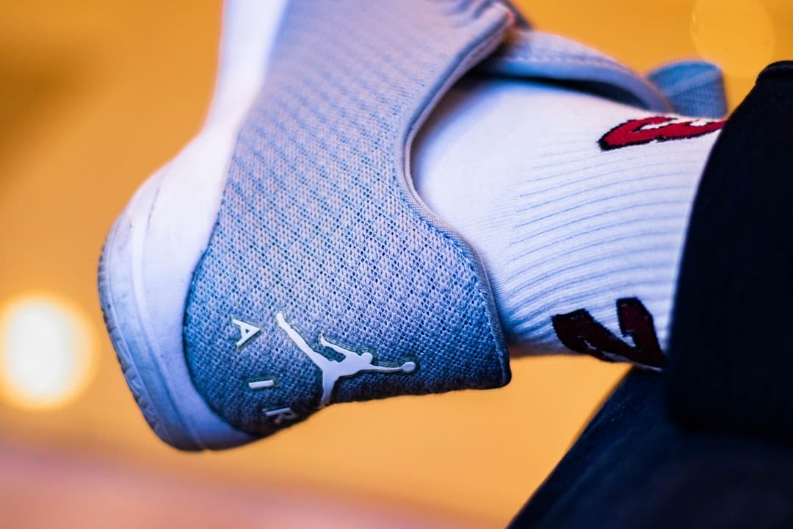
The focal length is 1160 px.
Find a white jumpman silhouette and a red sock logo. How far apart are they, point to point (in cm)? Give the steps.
White jumpman silhouette: pixel (337, 366), depth: about 37.7 cm
Red sock logo: pixel (655, 130), depth: about 37.0 cm
Offset across the image: about 12.7 cm
Depth offset = 37.7 - 37.0 = 0.7 cm
Straight-line distance = sqrt(offset across the image^2 + depth offset^2) = sqrt(12.7^2 + 0.7^2) = 12.7 cm
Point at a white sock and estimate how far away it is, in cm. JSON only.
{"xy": [562, 200], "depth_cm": 36.7}
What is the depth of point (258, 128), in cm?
41.4
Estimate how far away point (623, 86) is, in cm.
45.7
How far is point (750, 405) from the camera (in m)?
0.312
